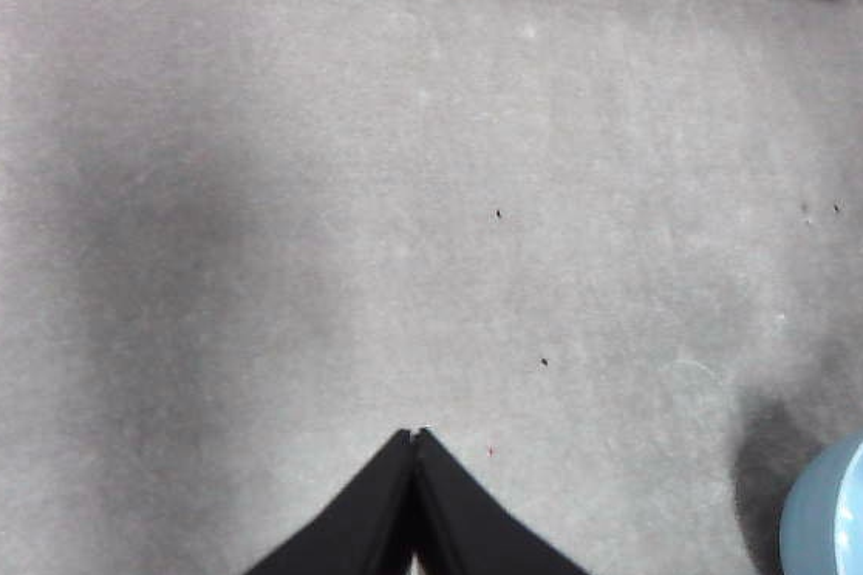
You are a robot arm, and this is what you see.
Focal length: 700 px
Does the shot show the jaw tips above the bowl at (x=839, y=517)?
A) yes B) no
A
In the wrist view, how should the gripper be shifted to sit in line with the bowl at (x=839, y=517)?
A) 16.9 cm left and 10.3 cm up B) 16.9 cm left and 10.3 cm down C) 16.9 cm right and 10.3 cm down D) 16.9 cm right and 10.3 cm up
C
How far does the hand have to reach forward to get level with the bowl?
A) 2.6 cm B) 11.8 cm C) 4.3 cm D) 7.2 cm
B
